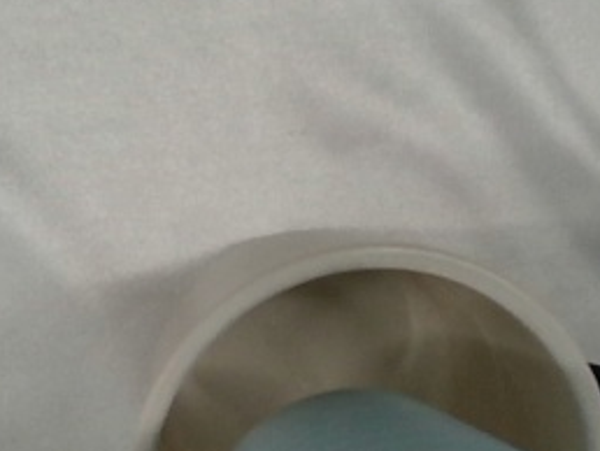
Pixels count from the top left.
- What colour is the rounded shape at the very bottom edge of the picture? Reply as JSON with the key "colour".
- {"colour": "light blue"}
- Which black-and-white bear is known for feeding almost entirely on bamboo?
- The giant panda
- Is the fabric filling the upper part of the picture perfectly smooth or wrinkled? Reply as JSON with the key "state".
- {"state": "wrinkled"}
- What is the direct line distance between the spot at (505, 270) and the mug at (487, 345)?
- approximately 2.6 cm
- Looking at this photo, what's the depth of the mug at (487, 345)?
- approximately 24.8 cm
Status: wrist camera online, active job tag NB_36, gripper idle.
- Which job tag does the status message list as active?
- NB_36
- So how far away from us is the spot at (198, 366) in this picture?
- approximately 24.9 cm
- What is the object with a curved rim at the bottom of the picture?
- It is a round, open container that looks like a cup or mug.
